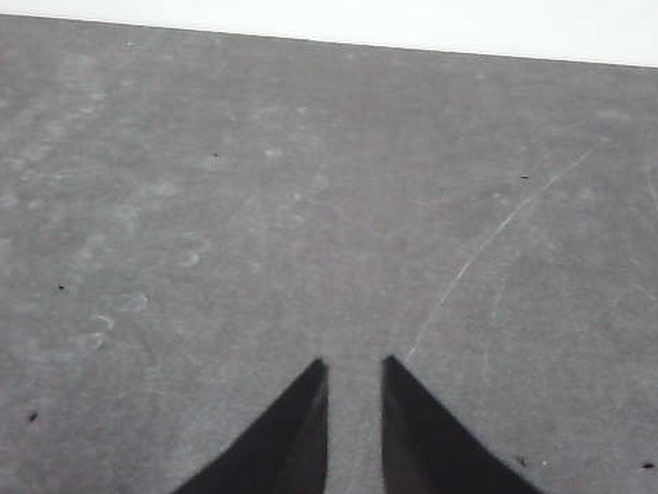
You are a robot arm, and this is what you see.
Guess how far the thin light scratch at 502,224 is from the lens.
40.3 cm.
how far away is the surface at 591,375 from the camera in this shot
29.7 cm.
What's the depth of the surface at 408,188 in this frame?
43.6 cm.
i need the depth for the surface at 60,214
37.9 cm.
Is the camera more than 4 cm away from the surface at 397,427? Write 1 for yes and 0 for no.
1
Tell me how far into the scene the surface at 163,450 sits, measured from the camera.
25.1 cm.
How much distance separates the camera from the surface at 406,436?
9.2 cm.
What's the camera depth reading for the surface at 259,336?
30.5 cm.
